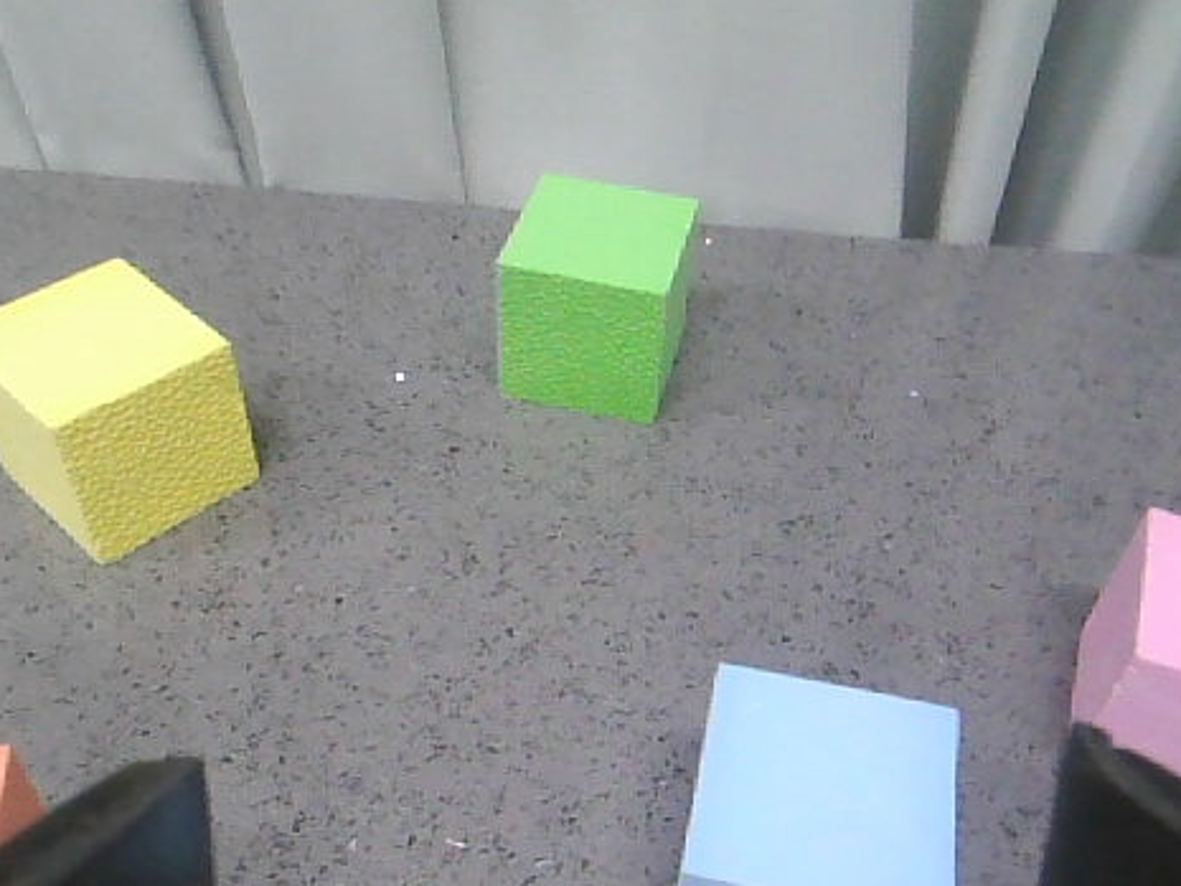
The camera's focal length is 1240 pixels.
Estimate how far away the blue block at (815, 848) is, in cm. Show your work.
Actual size ≈ 6.0 cm
Opposite edges: (689, 824), (954, 876)
Size in pixels = sqrt((954 - 689)^2 + (876 - 824)^2) = 270 px
Depth = focal length * actual size / size in pixels = 1240 * 6.0 / 270 = 27.6 cm
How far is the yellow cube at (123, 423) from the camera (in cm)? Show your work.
Actual size ≈ 8.4 cm
Opposite edges: (61, 282), (168, 526)
Size in pixels = sqrt((168 - 61)^2 + (526 - 282)^2) = 266 px
Depth = focal length * actual size / size in pixels = 1240 * 8.4 / 266 = 39.2 cm
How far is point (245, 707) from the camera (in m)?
0.37
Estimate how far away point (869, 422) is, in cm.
47.3
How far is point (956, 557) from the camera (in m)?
0.43
